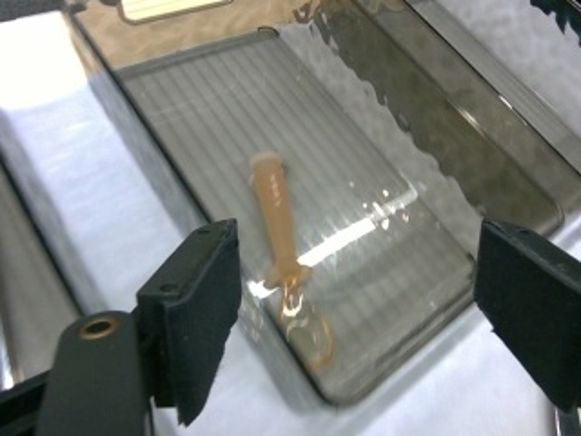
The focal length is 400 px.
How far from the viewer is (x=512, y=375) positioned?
22.1cm

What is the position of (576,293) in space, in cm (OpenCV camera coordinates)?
(5.0, 1.3, 6.4)

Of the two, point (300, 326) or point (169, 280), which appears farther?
point (300, 326)

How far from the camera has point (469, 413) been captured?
0.207m

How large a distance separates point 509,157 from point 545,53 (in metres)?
0.198

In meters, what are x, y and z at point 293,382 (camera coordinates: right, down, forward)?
(0.002, 0.072, 0.172)

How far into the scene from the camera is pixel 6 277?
8.25 inches

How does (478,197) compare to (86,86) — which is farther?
(86,86)

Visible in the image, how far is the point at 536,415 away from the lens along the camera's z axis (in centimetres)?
21.1

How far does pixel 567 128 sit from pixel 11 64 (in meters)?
0.435

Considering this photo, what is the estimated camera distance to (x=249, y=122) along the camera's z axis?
0.280m

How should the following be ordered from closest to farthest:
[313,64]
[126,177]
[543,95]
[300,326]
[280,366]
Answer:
1. [280,366]
2. [300,326]
3. [126,177]
4. [313,64]
5. [543,95]

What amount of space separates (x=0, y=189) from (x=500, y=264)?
10.00 inches

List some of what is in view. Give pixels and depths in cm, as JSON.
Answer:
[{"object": "wooden-handled spoon", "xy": [278, 246], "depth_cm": 22.7}]

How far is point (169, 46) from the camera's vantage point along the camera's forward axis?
29.5 cm

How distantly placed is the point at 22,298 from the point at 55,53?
0.176m

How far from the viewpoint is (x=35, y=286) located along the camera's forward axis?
0.209 metres

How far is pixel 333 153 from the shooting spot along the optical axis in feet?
0.914
